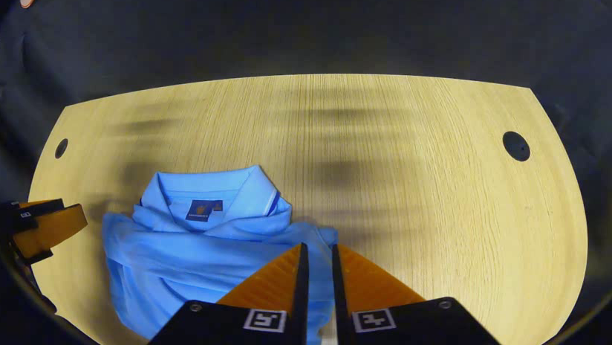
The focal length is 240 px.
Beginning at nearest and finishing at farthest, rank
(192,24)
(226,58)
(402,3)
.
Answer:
1. (402,3)
2. (192,24)
3. (226,58)

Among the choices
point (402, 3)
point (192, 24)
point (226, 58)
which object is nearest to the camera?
point (402, 3)

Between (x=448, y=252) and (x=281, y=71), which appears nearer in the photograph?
(x=448, y=252)

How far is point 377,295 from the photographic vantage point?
0.297 ft

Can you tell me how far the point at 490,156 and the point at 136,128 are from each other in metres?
0.550

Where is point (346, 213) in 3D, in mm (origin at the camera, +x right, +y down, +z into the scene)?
(41, 49, 241)

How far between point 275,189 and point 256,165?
0.131ft

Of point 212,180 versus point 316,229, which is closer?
point 316,229

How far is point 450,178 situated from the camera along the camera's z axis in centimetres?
24.5

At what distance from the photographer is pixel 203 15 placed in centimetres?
20.7

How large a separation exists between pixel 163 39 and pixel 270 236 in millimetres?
317

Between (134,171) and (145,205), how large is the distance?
81 millimetres

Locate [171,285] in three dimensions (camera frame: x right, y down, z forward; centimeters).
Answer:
(-14.2, 14.2, 19.7)

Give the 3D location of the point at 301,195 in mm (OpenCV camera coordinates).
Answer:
(-4, 29, 256)

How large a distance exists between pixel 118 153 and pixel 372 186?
0.392 m

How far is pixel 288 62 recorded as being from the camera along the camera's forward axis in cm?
30.8

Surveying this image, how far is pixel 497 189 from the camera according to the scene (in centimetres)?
22.8

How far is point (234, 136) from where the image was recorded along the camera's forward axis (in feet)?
0.993

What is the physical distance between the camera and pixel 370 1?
0.630 ft

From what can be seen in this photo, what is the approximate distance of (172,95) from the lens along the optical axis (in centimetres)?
35.5

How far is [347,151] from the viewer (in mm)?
278

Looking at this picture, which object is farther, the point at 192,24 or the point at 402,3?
the point at 192,24

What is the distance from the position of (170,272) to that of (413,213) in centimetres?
26.6
